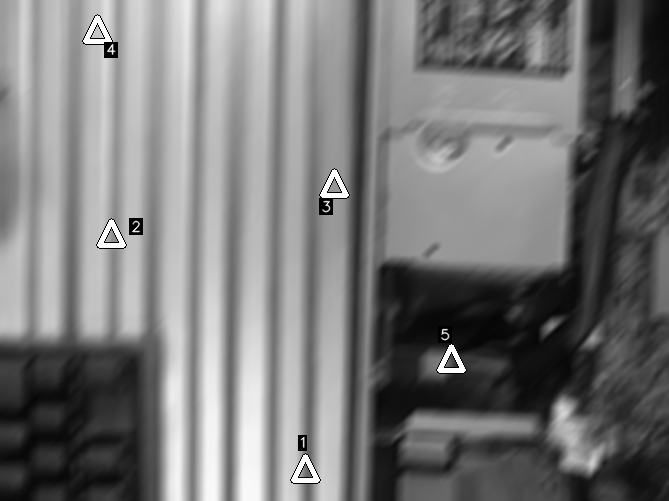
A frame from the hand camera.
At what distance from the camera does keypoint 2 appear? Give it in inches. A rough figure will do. 20
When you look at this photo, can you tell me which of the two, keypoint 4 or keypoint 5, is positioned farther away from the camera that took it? keypoint 4
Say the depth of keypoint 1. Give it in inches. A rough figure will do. 19
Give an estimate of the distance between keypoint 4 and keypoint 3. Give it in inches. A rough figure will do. 6
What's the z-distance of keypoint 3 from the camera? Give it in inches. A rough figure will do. 20
